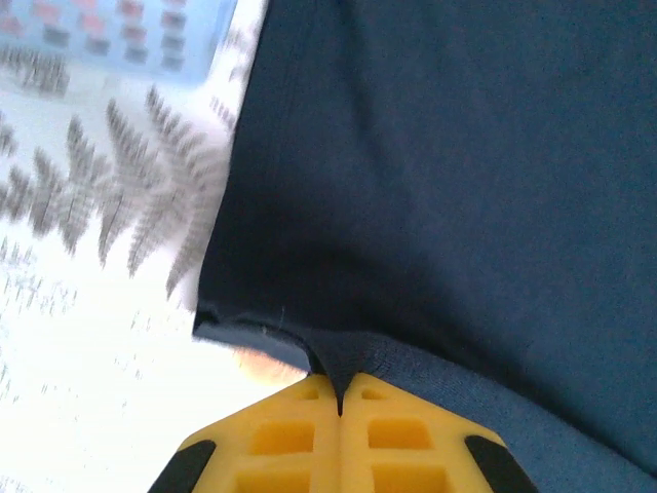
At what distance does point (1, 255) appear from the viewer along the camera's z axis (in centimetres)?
16.2

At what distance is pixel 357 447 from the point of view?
0.062m

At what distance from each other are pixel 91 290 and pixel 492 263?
0.739 feet

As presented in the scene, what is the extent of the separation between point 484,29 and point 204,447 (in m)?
0.320

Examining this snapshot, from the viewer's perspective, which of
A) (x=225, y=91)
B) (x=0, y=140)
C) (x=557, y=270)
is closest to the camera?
(x=0, y=140)

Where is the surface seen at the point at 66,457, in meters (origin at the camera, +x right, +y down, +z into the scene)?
(-0.108, 0.085, 0.161)

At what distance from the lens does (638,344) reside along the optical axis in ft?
0.976

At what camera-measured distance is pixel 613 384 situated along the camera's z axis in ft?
0.924

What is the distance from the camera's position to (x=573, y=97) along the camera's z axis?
0.313 m

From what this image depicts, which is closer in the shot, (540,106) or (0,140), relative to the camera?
(0,140)

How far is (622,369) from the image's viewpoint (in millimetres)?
287

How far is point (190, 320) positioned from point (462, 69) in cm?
23.7

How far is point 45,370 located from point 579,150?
36.4 centimetres

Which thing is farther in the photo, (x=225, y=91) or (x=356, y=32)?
(x=356, y=32)

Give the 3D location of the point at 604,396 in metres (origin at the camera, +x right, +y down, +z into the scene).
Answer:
(0.191, 0.105, 0.277)

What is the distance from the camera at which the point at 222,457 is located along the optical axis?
2.34 inches

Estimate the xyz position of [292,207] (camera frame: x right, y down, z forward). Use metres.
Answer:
(-0.021, -0.021, 0.212)

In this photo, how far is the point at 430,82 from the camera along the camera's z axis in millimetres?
260

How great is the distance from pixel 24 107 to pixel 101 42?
46 mm

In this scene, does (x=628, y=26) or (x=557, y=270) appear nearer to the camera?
(x=557, y=270)

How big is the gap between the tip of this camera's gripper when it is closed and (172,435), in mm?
120

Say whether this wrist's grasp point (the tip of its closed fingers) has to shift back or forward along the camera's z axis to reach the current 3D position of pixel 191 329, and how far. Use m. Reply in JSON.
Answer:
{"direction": "forward", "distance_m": 0.092}

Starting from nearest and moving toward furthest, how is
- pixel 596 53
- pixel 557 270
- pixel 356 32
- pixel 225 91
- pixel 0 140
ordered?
pixel 0 140 < pixel 225 91 < pixel 356 32 < pixel 557 270 < pixel 596 53

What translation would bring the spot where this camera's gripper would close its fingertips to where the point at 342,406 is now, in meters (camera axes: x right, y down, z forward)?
(0.000, -0.005, -0.019)

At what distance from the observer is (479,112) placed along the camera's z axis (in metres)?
0.273

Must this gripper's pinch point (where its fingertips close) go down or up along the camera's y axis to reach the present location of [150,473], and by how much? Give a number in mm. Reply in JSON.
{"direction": "down", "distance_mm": 64}

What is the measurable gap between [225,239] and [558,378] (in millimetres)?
235
